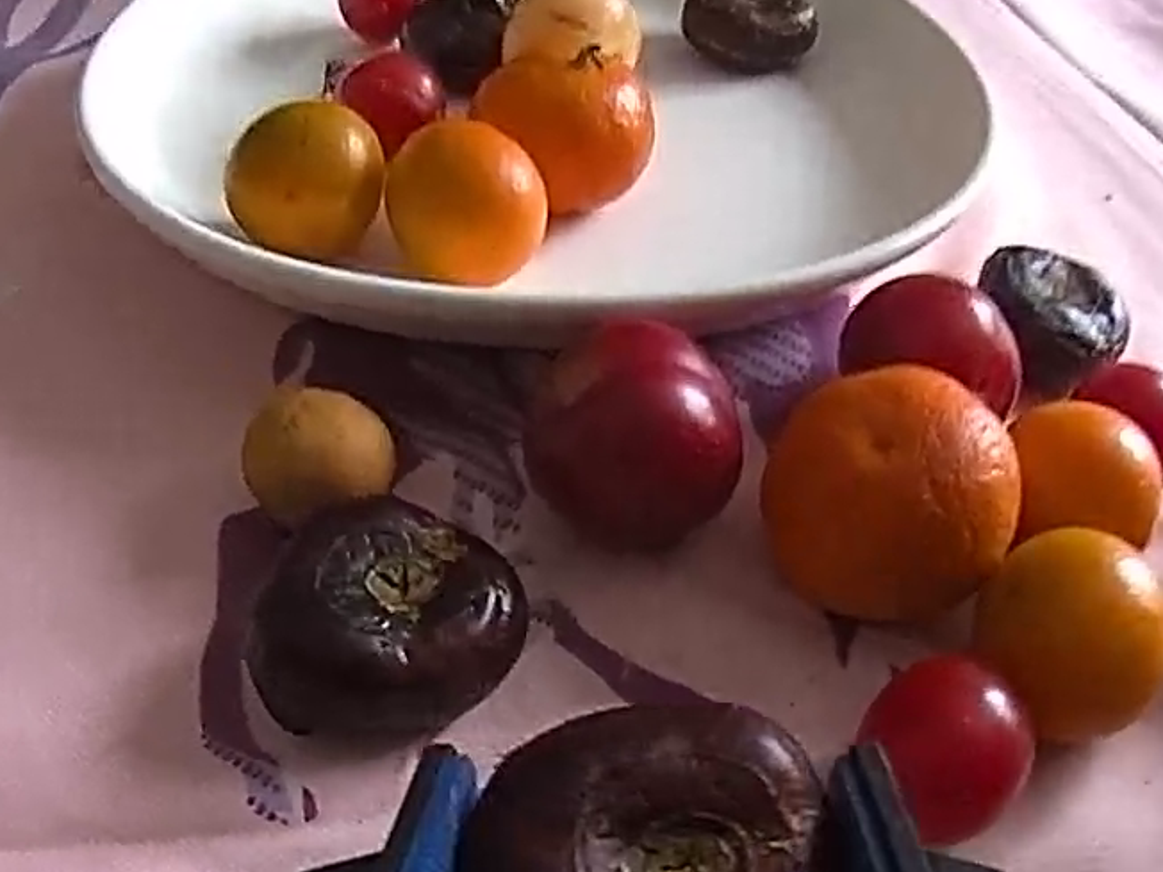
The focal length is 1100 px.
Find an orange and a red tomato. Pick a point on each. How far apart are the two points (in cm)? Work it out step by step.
Orange: pixel (887, 480), depth ≈ 18.1 cm
Red tomato: pixel (946, 721), depth ≈ 16.3 cm
Offset across the image ≈ 3.8 cm
Depth offset = 18.1 - 16.3 = 1.8 cm
Total distance = sqrt(offset across the image^2 + depth offset^2) = sqrt(3.8^2 + 1.8^2) = 4.2 cm
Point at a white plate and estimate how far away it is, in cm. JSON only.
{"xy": [798, 182], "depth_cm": 29.9}
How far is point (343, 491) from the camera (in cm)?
19.2
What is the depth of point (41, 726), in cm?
16.9
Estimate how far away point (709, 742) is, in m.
0.115
